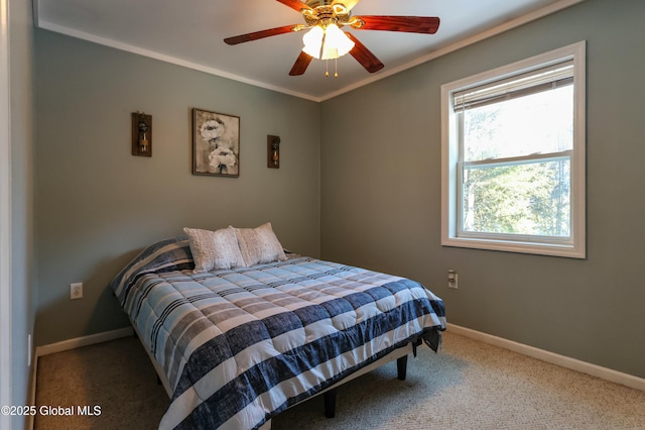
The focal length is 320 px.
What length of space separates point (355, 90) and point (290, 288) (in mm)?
2547

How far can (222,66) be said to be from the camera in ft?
10.2

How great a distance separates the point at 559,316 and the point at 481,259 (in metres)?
0.63

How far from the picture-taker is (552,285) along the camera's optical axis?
2.26 m

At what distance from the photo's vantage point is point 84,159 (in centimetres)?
255

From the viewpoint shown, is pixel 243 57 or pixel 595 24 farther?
pixel 243 57

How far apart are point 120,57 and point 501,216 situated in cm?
345

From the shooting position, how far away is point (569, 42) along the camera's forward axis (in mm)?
2152

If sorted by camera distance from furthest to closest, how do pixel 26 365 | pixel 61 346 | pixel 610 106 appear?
pixel 61 346 → pixel 610 106 → pixel 26 365

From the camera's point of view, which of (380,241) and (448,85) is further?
(380,241)

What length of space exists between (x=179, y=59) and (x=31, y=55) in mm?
1158

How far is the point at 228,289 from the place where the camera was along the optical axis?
1965 millimetres

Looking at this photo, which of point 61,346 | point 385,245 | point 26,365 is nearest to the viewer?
point 26,365

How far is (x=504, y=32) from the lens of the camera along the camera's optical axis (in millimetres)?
2459

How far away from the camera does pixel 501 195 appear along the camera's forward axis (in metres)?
2.62

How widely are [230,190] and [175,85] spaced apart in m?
1.09

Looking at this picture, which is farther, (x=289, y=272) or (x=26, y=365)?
(x=289, y=272)

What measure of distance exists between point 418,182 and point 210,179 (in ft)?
6.72

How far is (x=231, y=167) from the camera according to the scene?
10.8 ft

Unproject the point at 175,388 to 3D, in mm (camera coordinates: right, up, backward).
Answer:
(-581, -685, -1263)

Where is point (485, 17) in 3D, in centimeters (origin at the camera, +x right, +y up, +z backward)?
(120, 145, -235)

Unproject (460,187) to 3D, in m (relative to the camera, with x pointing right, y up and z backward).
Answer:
(1.23, 0.25, -2.85)

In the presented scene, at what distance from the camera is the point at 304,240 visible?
3967 millimetres
